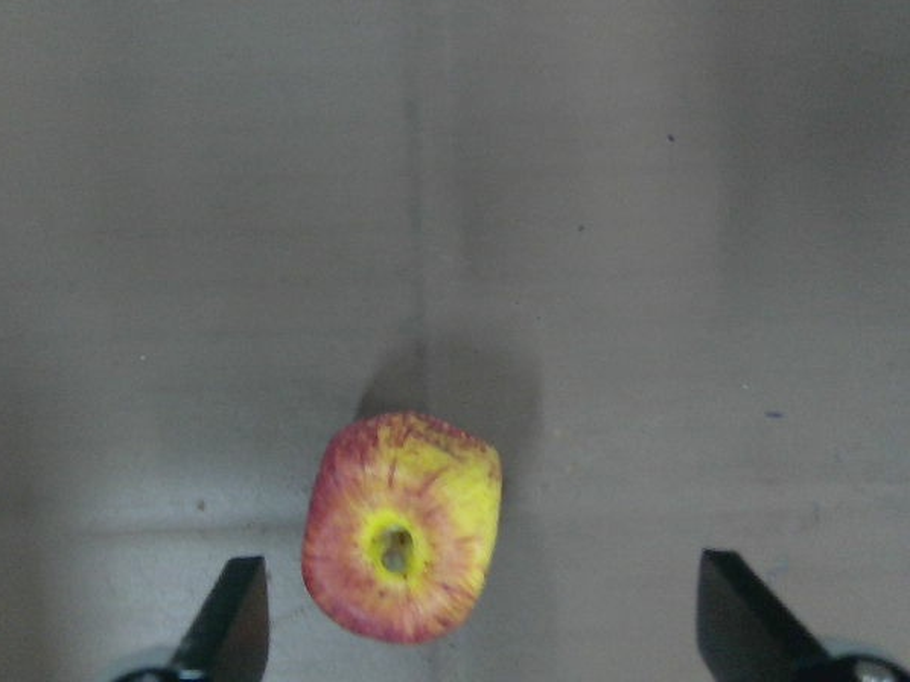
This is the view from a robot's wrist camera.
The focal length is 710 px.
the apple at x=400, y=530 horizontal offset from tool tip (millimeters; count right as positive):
-20
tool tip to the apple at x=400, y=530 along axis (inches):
2
